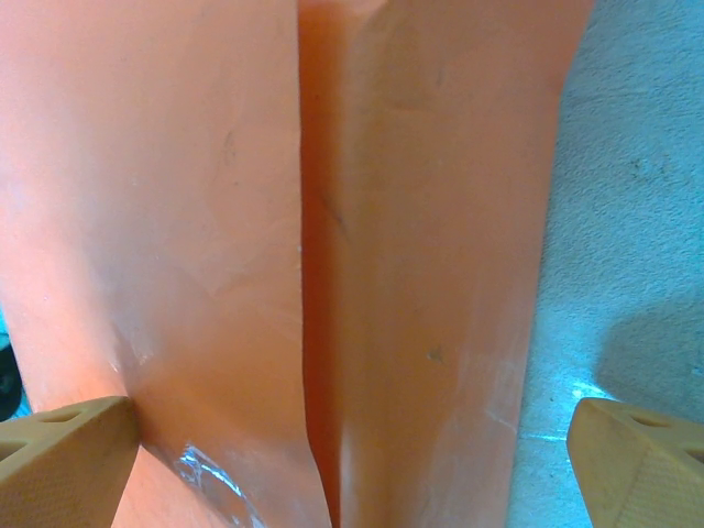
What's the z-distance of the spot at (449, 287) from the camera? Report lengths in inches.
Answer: Roughly 3.0 inches.
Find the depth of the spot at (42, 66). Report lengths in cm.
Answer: Roughly 8.4 centimeters.
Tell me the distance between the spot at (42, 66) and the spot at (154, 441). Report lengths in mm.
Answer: Roughly 81 millimeters.
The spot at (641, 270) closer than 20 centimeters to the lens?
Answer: Yes.
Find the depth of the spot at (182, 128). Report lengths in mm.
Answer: Roughly 68 millimeters.
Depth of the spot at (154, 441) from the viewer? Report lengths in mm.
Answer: Roughly 96 millimeters.
